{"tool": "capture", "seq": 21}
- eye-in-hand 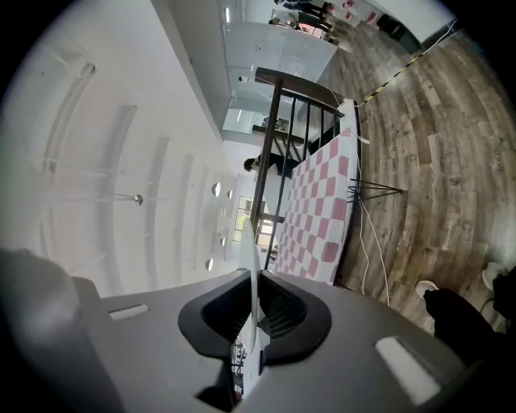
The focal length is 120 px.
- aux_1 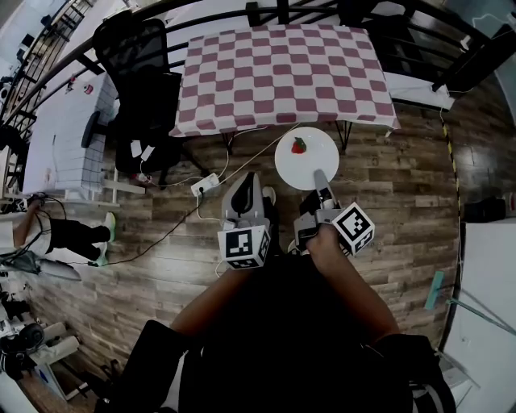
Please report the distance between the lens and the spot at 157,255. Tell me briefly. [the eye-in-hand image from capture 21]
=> Roughly 2.9 m from the viewpoint.
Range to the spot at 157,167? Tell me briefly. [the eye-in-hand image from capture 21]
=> About 2.6 m from the camera.
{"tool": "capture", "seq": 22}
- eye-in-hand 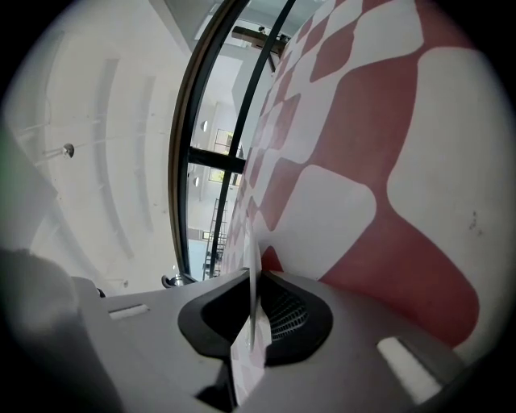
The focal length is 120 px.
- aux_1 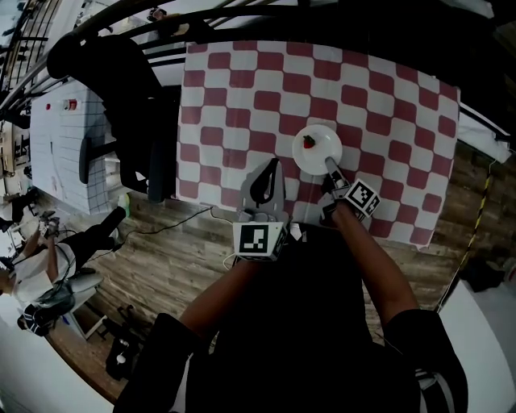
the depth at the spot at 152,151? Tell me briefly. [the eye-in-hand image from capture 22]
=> I'd say 2.9 m.
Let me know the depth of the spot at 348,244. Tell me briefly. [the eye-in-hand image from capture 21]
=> Somewhere near 1.1 m.
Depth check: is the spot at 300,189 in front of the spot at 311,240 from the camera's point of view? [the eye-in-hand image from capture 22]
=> No.
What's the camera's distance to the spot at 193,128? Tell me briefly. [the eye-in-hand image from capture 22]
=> The camera is 0.4 m from the spot at 193,128.
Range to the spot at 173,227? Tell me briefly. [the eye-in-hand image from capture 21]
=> The camera is 3.7 m from the spot at 173,227.
